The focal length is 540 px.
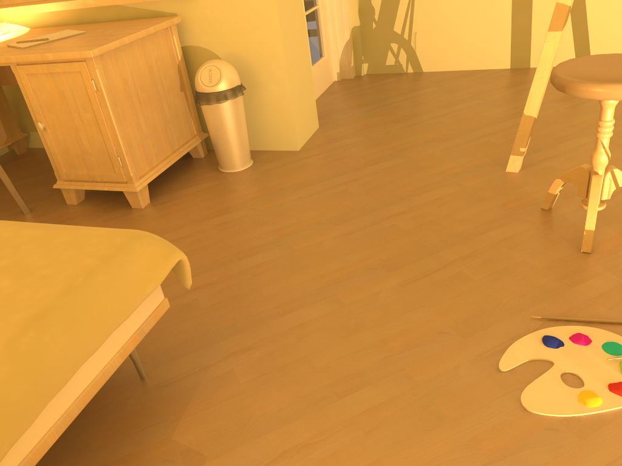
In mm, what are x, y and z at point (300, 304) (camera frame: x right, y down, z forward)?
(-34, 231, 1725)

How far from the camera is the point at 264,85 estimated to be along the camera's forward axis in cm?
271

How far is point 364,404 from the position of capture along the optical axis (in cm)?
135

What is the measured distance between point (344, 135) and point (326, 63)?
1001mm

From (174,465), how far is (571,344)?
105cm

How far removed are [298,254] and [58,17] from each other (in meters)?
2.03

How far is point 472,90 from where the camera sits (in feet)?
10.9

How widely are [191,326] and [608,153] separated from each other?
1.45 m

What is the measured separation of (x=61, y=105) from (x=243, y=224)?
954 millimetres

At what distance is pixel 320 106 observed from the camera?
344cm

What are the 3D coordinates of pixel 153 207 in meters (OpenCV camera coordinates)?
(-0.73, -0.12, 2.48)

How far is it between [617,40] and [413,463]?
319 centimetres

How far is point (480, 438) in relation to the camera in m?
1.22

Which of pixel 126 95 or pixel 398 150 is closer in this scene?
pixel 126 95

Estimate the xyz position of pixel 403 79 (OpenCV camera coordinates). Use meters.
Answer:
(0.64, -1.06, 3.71)

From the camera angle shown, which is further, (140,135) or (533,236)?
(140,135)

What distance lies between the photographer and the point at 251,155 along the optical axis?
2.88 m

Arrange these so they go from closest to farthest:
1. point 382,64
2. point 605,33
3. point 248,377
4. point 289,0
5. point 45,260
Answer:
point 45,260 → point 248,377 → point 289,0 → point 605,33 → point 382,64

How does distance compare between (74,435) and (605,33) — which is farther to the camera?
(605,33)

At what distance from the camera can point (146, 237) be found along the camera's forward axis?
1.37m

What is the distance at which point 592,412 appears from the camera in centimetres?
124

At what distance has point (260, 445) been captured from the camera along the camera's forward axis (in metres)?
1.28

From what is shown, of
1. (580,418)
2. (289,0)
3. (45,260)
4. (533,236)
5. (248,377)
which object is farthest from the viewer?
(289,0)
